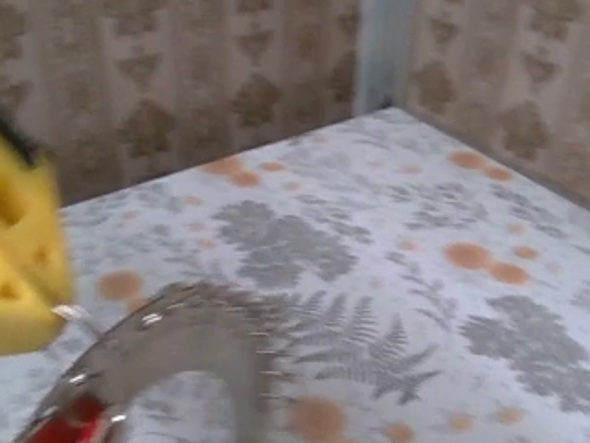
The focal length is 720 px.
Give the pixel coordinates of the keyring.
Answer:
(238, 375)

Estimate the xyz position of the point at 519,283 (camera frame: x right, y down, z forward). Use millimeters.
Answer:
(191, 54, 613)

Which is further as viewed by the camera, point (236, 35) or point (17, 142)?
point (236, 35)

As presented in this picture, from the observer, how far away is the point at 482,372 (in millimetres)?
524

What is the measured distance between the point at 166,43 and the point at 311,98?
0.221 metres

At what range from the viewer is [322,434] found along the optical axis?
47.1 cm

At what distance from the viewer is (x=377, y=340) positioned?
1.800 ft

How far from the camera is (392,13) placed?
906 millimetres

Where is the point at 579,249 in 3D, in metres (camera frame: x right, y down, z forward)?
(0.259, 0.026, 0.658)

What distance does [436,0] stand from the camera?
865 millimetres

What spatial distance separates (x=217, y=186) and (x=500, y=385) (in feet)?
1.168

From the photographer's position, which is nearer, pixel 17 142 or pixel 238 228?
pixel 17 142

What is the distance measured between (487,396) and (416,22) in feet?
1.773

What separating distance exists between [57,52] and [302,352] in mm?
393

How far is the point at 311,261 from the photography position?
634 mm

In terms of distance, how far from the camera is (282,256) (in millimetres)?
641

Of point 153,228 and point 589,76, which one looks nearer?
point 153,228

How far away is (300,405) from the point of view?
0.492 metres
